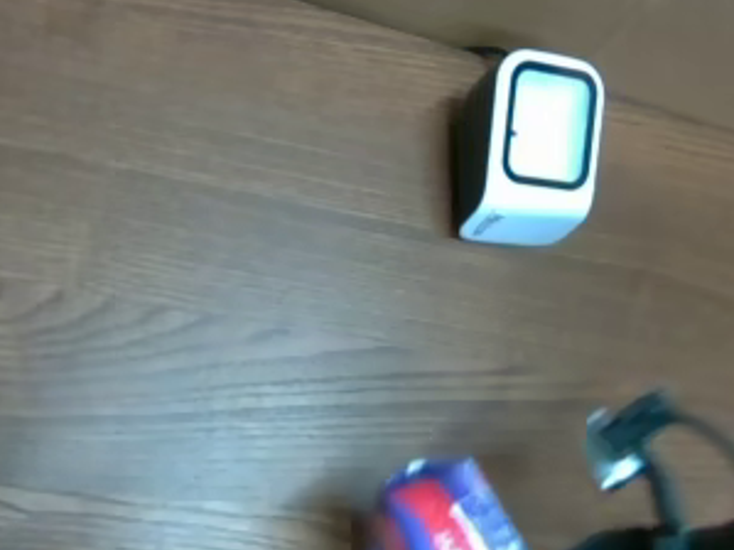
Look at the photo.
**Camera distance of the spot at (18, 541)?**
44.2 centimeters

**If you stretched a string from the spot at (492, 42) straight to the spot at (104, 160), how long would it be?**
32.2 centimeters

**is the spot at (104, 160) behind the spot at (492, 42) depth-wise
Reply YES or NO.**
NO

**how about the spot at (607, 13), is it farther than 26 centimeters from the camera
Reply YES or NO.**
YES

